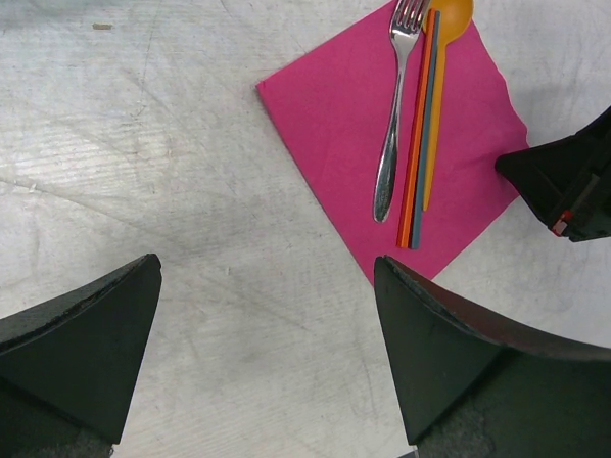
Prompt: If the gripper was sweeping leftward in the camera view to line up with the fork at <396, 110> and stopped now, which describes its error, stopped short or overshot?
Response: Overshot.

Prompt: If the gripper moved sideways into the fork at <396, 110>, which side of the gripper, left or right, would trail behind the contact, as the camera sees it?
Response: Left.

